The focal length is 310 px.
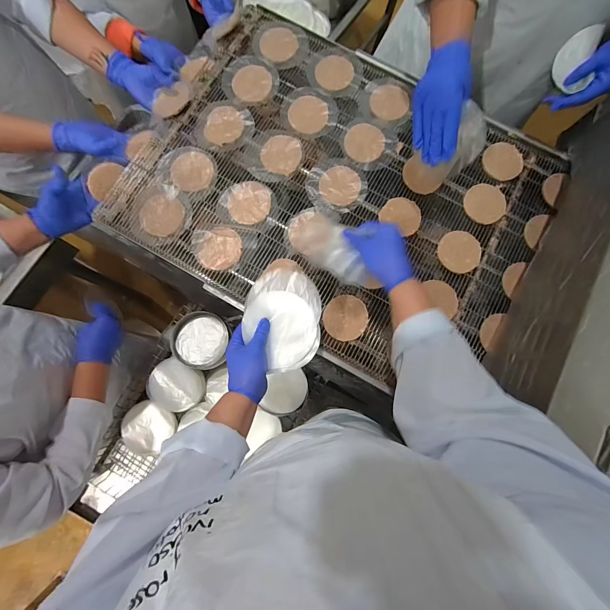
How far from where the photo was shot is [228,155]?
0.630m

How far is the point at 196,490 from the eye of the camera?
1.147ft

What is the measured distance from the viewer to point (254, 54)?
67.2 centimetres

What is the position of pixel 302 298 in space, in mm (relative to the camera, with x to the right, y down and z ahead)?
(-5, -11, 503)

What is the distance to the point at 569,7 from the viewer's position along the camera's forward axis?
54.0cm

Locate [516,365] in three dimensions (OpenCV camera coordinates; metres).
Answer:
(0.314, 0.089, 0.452)

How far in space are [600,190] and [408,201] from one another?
0.961 feet

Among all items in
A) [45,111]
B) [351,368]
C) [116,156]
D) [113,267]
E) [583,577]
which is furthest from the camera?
[113,267]

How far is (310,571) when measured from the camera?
6.19 inches

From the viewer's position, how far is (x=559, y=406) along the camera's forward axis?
365mm

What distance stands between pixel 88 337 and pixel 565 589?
2.454 feet

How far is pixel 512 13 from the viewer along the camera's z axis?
1.844ft

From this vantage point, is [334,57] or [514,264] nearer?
[514,264]

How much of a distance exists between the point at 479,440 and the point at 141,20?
1157 millimetres

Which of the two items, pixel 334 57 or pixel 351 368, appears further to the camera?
pixel 334 57

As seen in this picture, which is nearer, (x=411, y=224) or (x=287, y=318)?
(x=287, y=318)

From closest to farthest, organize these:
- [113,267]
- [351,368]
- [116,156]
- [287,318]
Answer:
[287,318] → [351,368] → [116,156] → [113,267]

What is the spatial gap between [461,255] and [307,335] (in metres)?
0.356

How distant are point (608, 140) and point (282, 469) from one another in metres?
0.764

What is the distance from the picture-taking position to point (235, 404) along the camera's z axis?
1.391ft

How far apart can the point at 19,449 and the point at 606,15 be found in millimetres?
1266

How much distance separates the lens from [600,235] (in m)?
0.432

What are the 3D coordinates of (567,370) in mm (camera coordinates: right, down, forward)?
(322, 81, 374)
